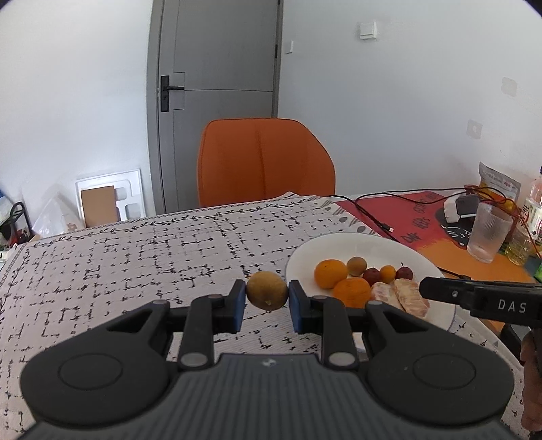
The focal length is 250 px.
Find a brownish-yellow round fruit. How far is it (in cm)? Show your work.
Pixel: (266, 290)
Edges: (266, 271), (266, 311)
Size in pixels = 311 - 271 = 40 px
Physical size ≈ 2.4 cm
Depth = focal length × physical size / size in pixels = 250 × 2.4 / 40 = 15.0 cm
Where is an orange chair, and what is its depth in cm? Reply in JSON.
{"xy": [264, 163], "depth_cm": 79.3}
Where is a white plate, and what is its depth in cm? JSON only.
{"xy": [366, 244], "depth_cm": 33.8}
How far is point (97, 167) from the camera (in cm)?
129.9
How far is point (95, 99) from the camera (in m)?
1.110
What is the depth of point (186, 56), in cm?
123.8
